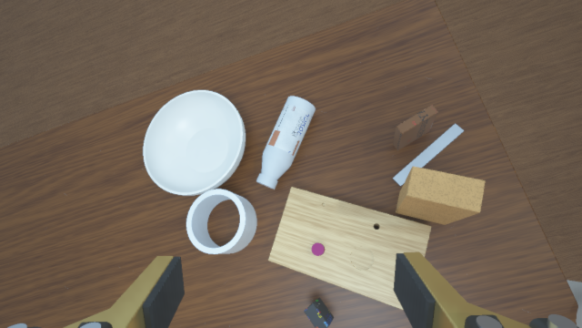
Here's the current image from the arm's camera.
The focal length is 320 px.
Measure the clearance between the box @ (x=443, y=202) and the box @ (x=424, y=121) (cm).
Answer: 6 centimetres.
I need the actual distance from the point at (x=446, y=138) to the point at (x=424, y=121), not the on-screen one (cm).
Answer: 7 centimetres.
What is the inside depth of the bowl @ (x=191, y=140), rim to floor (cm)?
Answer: 5 centimetres.
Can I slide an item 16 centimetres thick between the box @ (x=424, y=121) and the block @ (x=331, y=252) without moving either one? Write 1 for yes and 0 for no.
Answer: 0
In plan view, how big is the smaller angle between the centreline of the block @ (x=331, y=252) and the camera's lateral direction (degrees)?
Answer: 18 deg.
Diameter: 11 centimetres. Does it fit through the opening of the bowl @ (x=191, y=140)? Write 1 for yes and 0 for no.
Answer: 1
